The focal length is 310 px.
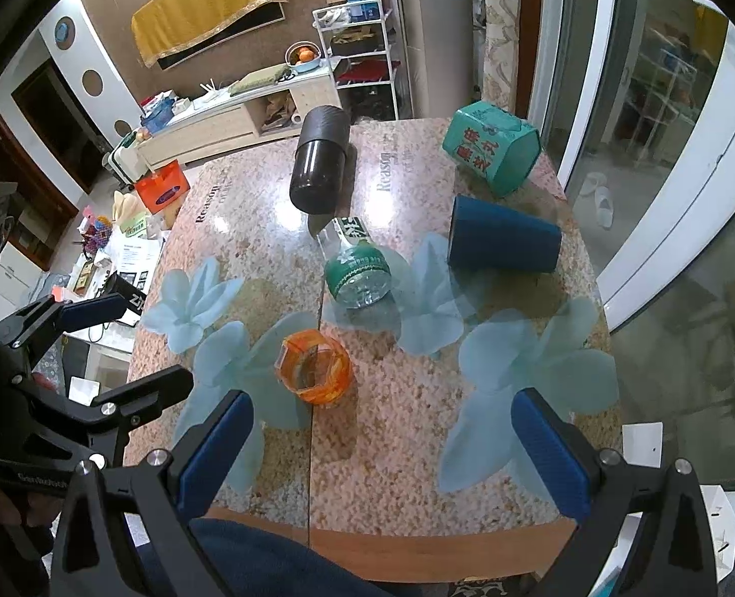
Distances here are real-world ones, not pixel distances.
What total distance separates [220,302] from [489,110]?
1.394ft

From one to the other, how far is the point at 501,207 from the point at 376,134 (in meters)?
0.29

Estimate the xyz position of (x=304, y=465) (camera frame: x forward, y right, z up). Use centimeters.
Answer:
(27.2, -6.5, -16.6)

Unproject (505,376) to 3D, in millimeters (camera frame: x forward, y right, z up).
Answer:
(273, 134, -76)

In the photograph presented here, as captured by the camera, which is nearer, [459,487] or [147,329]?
[459,487]

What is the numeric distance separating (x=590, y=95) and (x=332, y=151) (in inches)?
34.55

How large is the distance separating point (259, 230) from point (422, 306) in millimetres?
258

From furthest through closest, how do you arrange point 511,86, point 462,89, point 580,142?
point 462,89 > point 511,86 > point 580,142

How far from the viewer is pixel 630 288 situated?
56.0 cm

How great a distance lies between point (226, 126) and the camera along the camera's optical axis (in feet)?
5.41

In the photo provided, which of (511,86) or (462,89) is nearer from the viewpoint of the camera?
(511,86)

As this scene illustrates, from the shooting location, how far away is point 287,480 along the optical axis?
0.27m

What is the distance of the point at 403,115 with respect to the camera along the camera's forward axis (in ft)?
5.08

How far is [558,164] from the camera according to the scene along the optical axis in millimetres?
1307

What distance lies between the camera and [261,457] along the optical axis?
282mm

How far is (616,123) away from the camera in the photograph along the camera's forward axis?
1.12 meters

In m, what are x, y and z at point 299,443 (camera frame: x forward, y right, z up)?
(0.283, -0.070, -0.146)

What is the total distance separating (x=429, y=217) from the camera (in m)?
0.37

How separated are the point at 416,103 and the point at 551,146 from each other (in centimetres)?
79.2

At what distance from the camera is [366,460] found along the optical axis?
26.4 centimetres

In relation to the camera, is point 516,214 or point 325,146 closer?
point 516,214

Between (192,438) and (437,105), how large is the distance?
1.74m

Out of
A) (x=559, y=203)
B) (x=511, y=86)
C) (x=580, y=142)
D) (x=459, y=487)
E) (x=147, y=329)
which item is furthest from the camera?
(x=511, y=86)
